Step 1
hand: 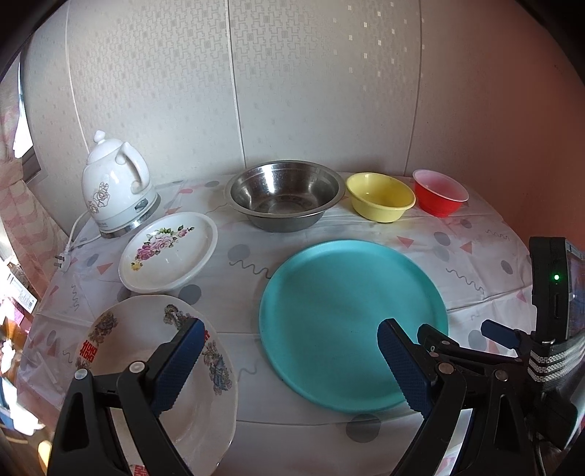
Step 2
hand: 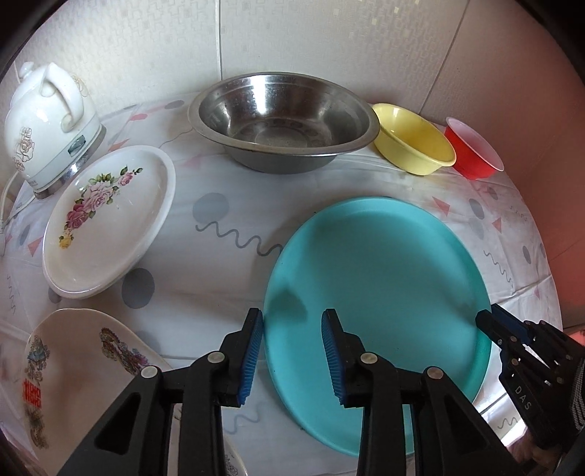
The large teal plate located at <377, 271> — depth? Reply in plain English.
Looking through the camera, the large teal plate located at <377, 271> is about 16.1 cm away.

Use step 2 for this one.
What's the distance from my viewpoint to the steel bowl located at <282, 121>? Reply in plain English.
The steel bowl located at <282, 121> sits 23.2 cm from the camera.

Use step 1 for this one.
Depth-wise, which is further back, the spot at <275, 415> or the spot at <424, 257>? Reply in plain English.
Of the two, the spot at <275, 415> and the spot at <424, 257>, the farther is the spot at <424, 257>.

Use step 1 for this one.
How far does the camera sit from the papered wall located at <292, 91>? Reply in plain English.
Along the camera's viewing axis, the papered wall located at <292, 91> is 35.3 cm out.

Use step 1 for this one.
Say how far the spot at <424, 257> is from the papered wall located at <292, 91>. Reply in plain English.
A string stretched from the spot at <424, 257> to the papered wall located at <292, 91> would measure 37.7 cm.

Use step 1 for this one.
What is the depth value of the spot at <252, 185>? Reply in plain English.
As far as I can tell, the spot at <252, 185> is 36.5 cm from the camera.

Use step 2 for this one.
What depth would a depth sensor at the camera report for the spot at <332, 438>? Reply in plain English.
The spot at <332, 438> appears at a camera distance of 10.2 cm.

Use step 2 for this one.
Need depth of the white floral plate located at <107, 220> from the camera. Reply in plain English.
The distance from the camera to the white floral plate located at <107, 220> comes out to 15.4 cm.

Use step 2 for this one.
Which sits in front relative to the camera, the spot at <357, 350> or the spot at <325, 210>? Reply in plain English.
Of the two, the spot at <357, 350> and the spot at <325, 210>, the one nearest the camera is the spot at <357, 350>.

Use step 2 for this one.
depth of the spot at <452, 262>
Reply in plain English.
The estimated depth of the spot at <452, 262> from the camera is 17.2 cm.

